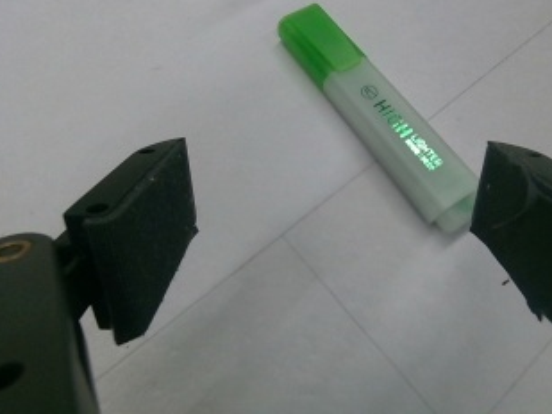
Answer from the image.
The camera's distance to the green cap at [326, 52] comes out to 6.6in.
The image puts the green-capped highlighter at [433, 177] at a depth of 5.7in.
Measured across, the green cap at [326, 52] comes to 0.9in.
